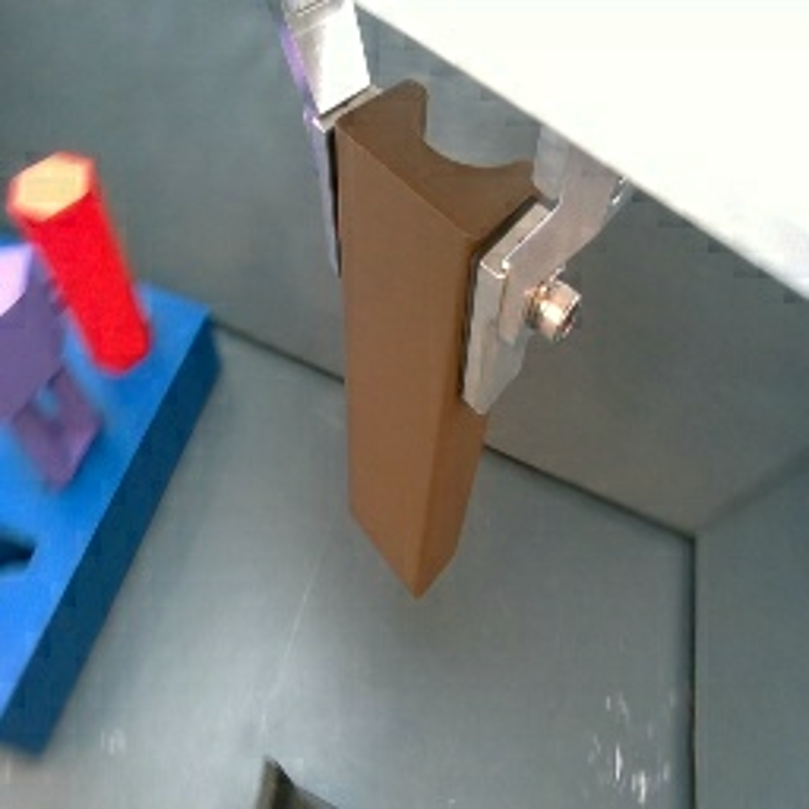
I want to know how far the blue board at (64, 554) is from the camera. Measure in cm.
28 centimetres.

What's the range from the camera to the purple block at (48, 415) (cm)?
30 centimetres.

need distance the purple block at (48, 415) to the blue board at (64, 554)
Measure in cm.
7 centimetres.

